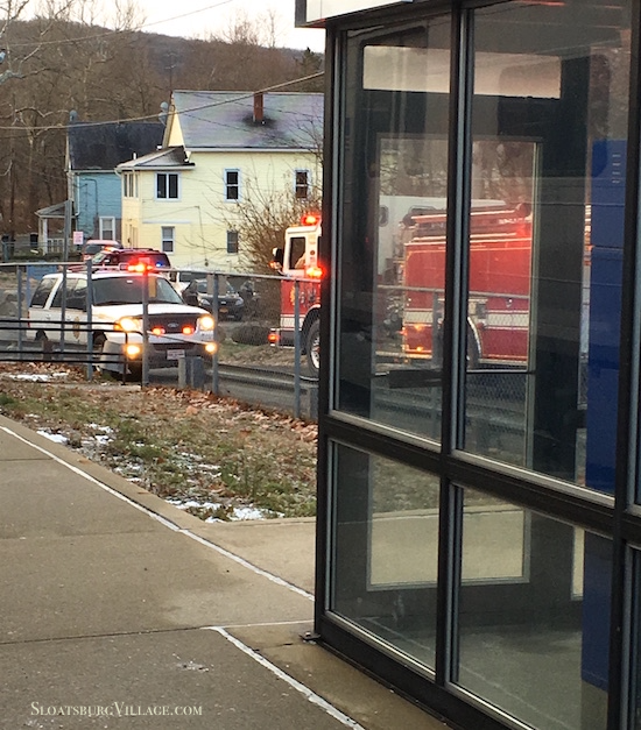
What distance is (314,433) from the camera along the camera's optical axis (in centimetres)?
1212

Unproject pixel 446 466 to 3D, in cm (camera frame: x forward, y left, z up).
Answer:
(434, -44, -35)

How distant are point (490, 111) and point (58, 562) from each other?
144 inches

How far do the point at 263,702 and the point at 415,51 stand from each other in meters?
2.46

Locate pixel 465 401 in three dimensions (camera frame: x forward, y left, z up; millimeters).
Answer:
(4340, -504, -125)

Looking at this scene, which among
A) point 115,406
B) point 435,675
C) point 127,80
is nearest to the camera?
point 435,675

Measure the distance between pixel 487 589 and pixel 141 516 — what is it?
12.6 feet

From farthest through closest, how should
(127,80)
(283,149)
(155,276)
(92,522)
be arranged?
(127,80) → (283,149) → (155,276) → (92,522)

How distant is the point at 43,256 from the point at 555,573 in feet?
224

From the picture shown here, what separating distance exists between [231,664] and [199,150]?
51.6 metres

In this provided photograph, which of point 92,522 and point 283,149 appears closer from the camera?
point 92,522

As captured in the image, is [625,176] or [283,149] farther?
[283,149]

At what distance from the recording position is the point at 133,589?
6.14 meters

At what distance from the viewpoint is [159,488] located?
353 inches

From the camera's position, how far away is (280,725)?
14.4 feet

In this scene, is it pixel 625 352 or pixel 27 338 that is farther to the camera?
pixel 27 338

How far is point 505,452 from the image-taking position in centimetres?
418

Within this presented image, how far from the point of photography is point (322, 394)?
5.22 m

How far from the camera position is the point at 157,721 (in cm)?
443

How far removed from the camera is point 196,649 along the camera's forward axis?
17.1 feet

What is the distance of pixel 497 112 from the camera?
13.8ft

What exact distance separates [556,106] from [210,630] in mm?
2782

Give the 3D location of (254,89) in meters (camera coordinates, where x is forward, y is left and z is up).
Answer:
(71.50, 3.77, 15.80)
